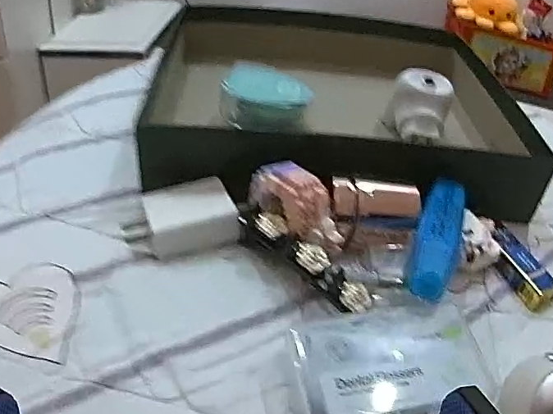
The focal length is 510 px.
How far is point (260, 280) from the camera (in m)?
0.274
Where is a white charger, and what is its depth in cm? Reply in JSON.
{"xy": [189, 218], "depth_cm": 28.0}
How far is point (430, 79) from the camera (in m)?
0.351
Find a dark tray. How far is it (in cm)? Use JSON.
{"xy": [353, 59], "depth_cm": 47.2}
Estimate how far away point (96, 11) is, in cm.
136.2
